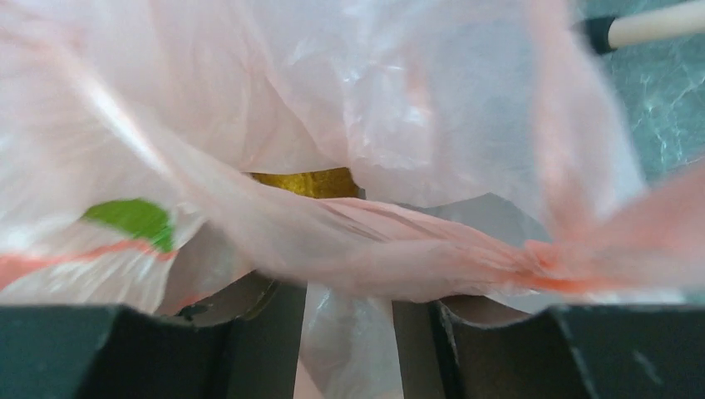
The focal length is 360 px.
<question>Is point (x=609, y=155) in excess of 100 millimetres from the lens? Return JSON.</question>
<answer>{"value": true}</answer>
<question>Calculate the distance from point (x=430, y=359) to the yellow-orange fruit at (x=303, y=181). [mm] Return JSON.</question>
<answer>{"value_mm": 123}</answer>
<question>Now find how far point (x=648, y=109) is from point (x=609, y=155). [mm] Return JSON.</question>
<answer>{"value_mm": 37}</answer>
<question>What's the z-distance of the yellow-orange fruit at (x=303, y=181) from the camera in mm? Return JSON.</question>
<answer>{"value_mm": 179}</answer>
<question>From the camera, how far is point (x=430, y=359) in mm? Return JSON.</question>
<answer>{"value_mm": 69}</answer>
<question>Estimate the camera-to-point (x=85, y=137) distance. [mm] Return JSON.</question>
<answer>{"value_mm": 169}</answer>
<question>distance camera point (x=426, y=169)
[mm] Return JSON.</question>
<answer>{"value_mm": 188}</answer>
